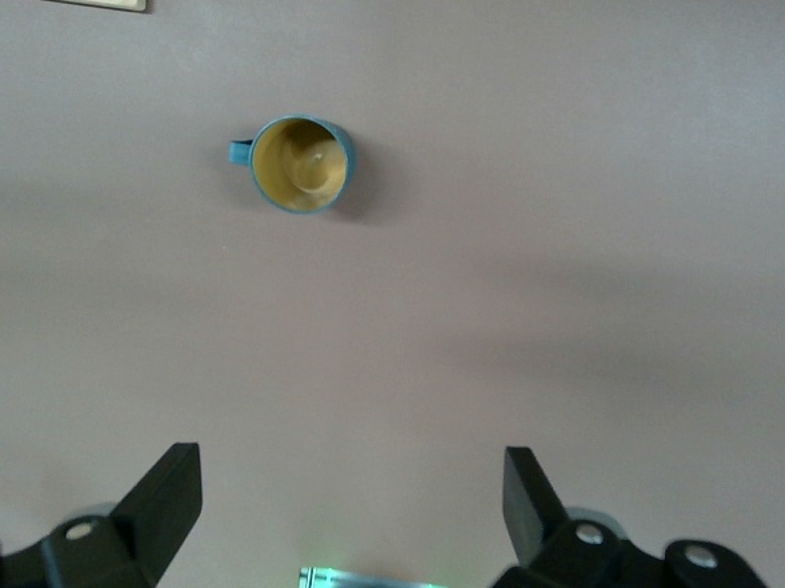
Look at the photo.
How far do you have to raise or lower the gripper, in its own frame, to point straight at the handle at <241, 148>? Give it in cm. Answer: 13 centimeters up.
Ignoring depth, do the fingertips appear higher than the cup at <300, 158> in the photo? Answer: No.
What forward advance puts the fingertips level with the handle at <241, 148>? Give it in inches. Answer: 12 inches.
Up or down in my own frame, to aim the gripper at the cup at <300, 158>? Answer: Up.
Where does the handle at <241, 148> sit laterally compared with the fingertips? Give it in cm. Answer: 11 centimeters left.
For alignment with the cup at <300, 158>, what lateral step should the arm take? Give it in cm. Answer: 8 centimeters left.
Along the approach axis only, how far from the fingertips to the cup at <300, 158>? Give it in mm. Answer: 374 millimeters.
